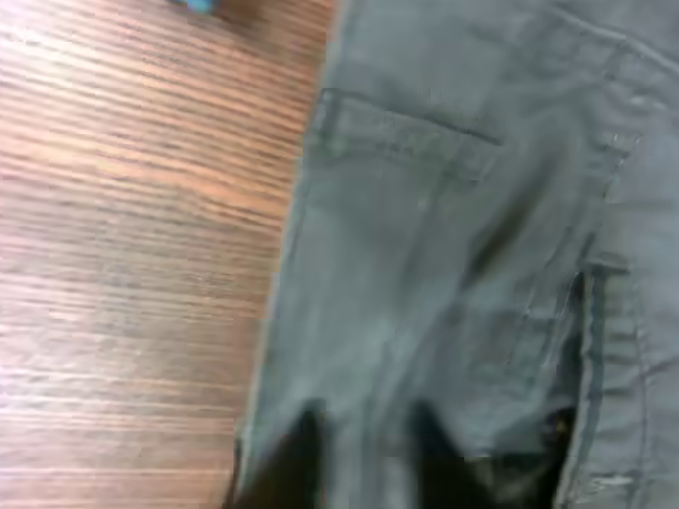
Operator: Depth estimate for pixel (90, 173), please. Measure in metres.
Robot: roughly 0.134 metres
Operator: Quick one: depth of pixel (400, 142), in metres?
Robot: roughly 0.140 metres
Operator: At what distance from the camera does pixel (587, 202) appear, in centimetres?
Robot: roughly 15.5 centimetres
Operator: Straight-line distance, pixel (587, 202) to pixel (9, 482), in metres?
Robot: roughly 0.215 metres
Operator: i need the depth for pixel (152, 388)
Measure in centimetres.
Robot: roughly 15.7 centimetres
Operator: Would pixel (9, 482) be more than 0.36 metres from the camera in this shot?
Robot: nope
